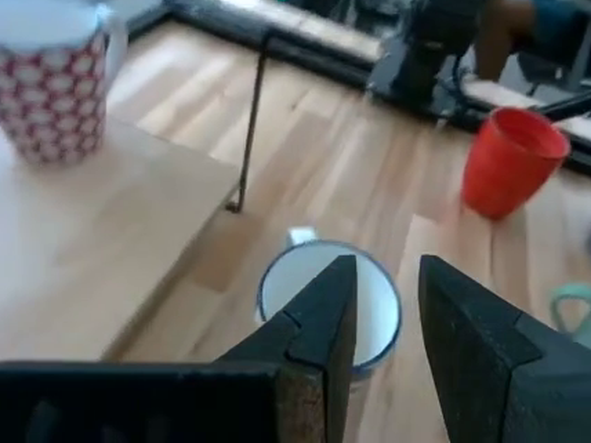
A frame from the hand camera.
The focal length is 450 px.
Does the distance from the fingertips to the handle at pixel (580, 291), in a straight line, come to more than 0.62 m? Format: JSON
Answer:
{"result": false}
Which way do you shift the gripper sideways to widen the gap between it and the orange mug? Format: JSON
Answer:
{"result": "left"}
